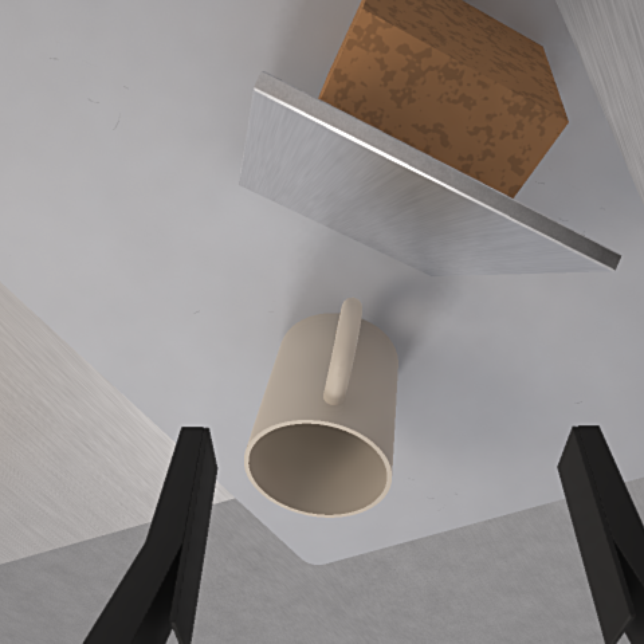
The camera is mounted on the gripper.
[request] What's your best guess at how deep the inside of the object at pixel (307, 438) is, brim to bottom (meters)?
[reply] 0.08 m
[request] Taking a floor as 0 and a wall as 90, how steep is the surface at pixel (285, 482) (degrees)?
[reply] 89°
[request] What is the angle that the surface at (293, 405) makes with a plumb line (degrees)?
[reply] 1°
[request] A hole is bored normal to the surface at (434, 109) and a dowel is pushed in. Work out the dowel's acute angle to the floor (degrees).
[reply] 90°
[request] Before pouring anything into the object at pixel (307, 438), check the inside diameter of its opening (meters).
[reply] 0.07 m
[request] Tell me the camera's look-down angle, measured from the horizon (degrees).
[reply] 50°
